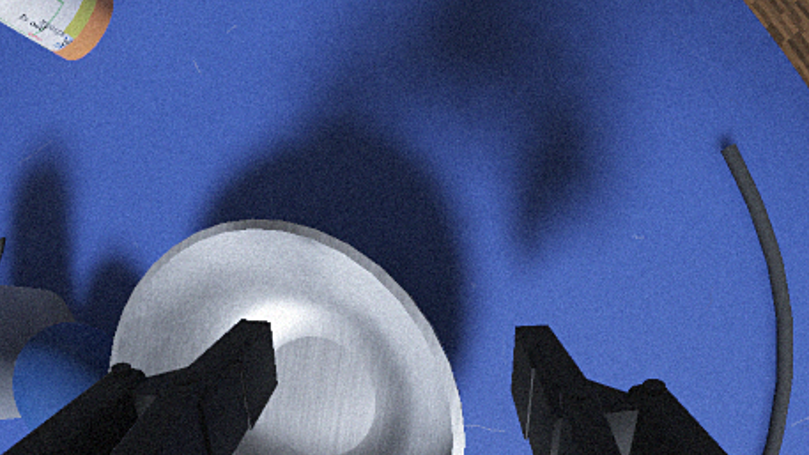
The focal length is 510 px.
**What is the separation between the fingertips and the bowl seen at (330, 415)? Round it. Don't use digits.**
Seven centimetres.

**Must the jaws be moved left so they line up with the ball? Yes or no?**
Yes.

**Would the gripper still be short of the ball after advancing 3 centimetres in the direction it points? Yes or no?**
No.

